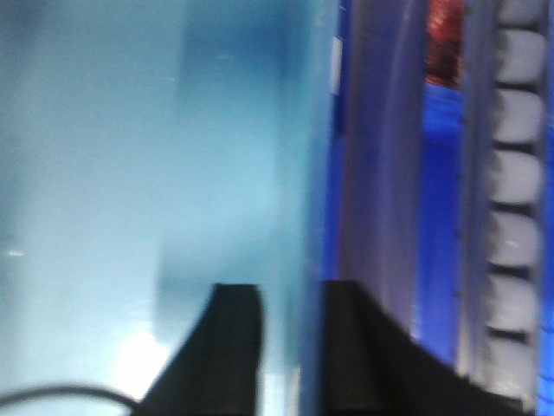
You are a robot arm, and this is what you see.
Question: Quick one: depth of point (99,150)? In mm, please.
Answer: Close to 176 millimetres.

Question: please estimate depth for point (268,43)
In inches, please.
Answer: 8.0 inches or so.

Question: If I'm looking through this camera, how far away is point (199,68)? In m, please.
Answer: The depth is 0.182 metres.

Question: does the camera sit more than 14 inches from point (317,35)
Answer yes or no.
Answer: no

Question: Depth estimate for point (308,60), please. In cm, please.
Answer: The depth is 17.5 centimetres.

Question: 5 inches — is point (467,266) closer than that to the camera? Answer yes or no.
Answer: no

